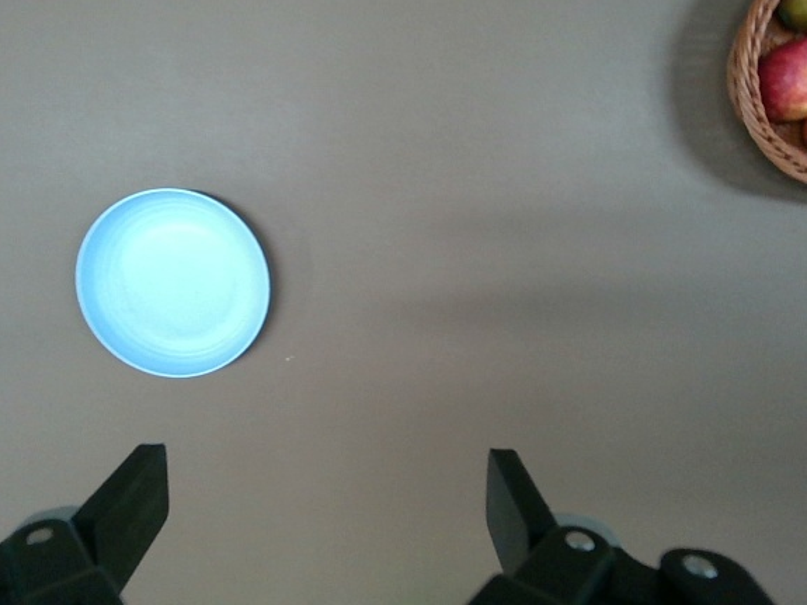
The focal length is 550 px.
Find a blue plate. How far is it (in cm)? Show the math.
Pixel: (171, 267)
Opposite edges: (76, 282), (268, 282)
Size in the image = 268 - 76 = 192 px
Real size: about 20.1 cm
Depth = focal length * real size / size in the image = 550 * 20.1 / 192 = 57.6 cm
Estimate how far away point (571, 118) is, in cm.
55.6
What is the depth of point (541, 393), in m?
0.61
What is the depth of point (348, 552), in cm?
64.4
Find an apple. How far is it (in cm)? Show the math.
Pixel: (783, 65)
Opposite edges: (782, 45), (782, 121)
Size in the image = 121 - 45 = 76 px
Real size: about 6.7 cm
Depth = focal length * real size / size in the image = 550 * 6.7 / 76 = 48.5 cm
